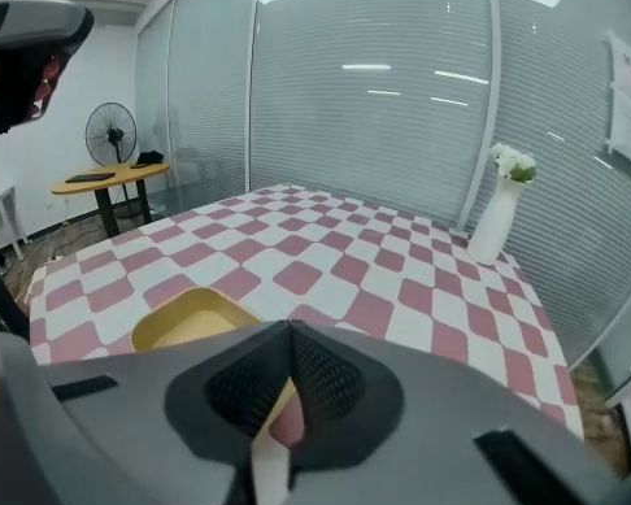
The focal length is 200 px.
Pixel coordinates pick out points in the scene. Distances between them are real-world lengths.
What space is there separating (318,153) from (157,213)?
7.682ft

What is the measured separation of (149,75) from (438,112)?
2.539 meters

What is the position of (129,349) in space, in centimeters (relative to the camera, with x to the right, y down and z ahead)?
(-23.2, 13.6, 17.7)

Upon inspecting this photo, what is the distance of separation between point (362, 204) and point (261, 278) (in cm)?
54.6

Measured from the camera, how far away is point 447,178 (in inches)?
24.28

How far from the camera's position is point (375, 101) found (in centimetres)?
59.8

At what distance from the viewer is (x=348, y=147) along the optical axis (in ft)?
2.401

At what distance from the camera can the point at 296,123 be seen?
0.776m

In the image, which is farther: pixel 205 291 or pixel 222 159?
pixel 222 159

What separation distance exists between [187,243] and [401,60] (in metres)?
0.908

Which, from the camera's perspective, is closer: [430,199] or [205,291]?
[205,291]

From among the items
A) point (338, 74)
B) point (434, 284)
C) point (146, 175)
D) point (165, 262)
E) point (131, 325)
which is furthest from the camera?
point (146, 175)

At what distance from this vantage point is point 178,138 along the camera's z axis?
123.0 cm

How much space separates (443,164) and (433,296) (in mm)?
525

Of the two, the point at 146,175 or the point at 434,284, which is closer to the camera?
the point at 434,284

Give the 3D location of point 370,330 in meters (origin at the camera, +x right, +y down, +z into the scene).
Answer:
(0.081, 0.114, 0.278)

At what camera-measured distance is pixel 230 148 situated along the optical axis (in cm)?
102.1

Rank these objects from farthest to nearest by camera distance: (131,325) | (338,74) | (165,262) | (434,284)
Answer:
(338,74) → (434,284) → (165,262) → (131,325)

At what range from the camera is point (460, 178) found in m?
0.594

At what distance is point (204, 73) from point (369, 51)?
1.084 metres

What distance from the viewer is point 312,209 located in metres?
0.645

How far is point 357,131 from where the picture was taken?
2.246 ft

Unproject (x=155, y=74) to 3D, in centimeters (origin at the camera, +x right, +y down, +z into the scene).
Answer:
(-153.0, -168.8, 103.4)
